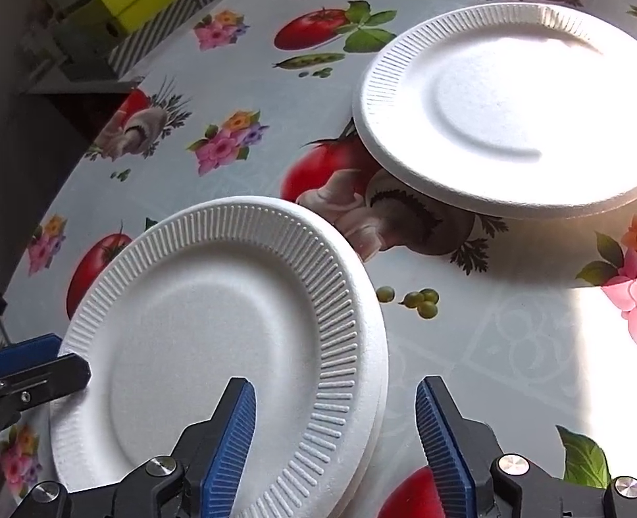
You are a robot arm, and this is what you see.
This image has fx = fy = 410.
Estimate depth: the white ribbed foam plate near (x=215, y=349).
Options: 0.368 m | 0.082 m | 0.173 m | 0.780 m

0.173 m

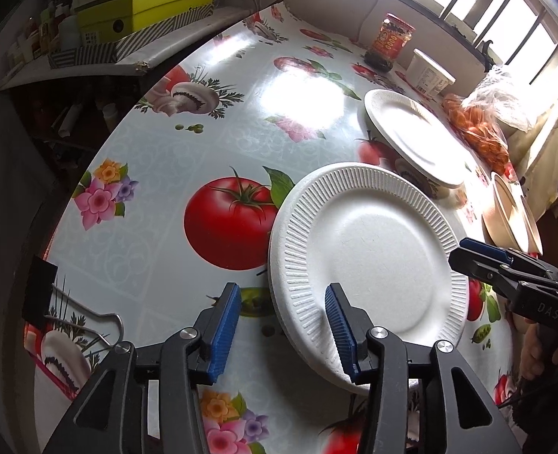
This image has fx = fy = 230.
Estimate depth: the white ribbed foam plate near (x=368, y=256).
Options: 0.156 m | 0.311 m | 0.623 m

0.156 m

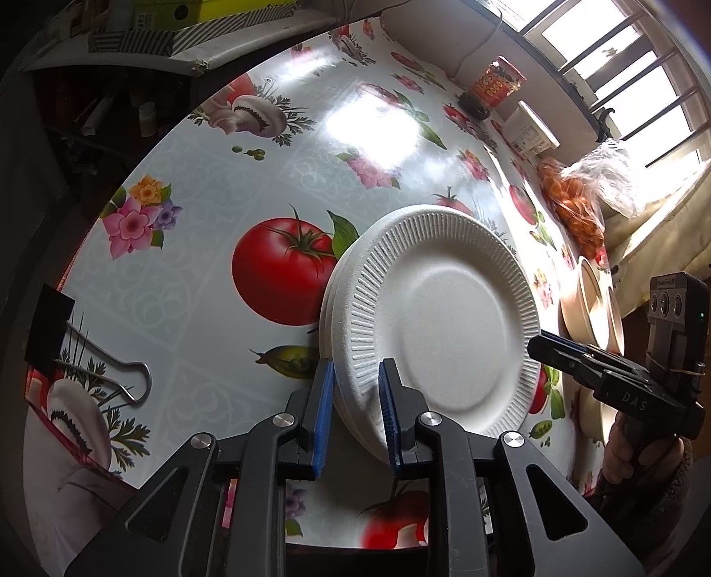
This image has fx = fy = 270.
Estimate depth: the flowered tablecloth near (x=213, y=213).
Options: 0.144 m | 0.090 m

0.144 m

